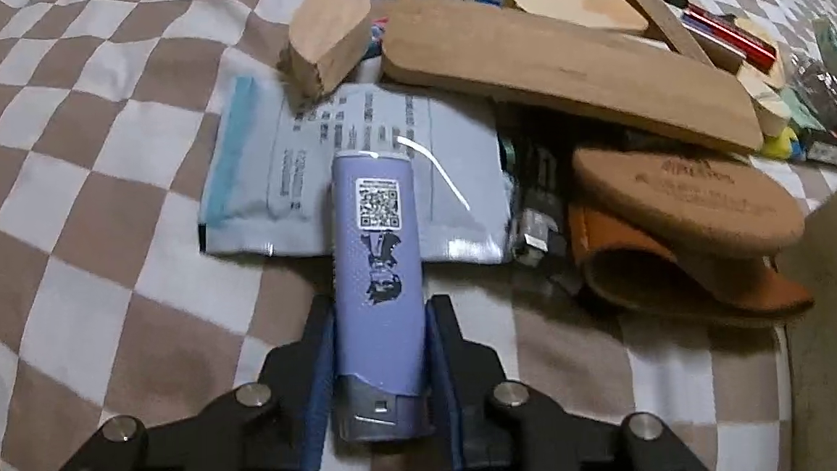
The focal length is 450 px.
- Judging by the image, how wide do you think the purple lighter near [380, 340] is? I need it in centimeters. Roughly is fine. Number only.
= 2
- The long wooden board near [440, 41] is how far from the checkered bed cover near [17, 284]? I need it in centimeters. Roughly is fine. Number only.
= 18
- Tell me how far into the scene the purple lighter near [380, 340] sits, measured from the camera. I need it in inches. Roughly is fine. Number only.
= 4
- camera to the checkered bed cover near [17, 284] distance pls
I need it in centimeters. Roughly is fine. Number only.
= 12
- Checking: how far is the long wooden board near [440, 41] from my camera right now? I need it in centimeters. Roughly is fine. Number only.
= 15
